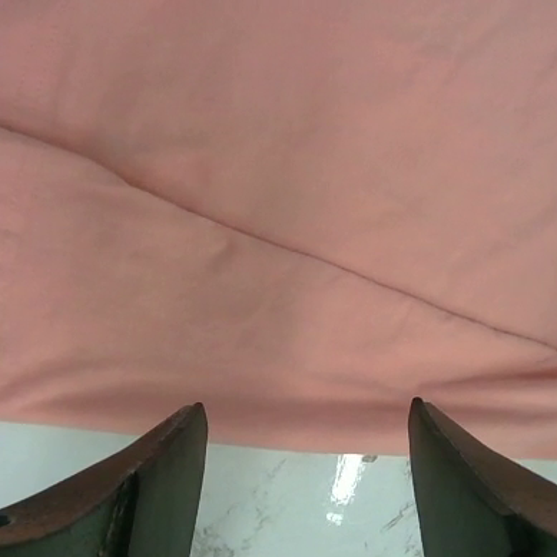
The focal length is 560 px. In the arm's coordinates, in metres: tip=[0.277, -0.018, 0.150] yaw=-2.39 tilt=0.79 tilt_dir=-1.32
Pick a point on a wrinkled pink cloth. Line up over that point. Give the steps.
Wrinkled pink cloth: at (298, 215)
Going straight down, the gripper lands at: (181, 330)
Gap right in the picture ≈ 0.063 m
Gap up in the picture ≈ 0.055 m
Picture right, in the arm's axes = (cos(yaw), sin(yaw)) = (cos(-2.39), sin(-2.39)) = (-0.731, -0.683)
Picture up, in the arm's axes = (-sin(yaw), cos(yaw)) = (0.683, -0.731)
Move = gap right · picture right + gap up · picture up = 0.063 · (-0.731, -0.683) + 0.055 · (0.683, -0.731) = (-0.008, -0.083) m
New position = tip + move = (0.277, -0.018) + (-0.008, -0.083) = (0.269, -0.101) m
Distance to move = √((-0.008)² + (-0.083)²) = 0.083 m
Lined up before the move (within 0.02 m)? 0.083 ≥ 0.02, so no
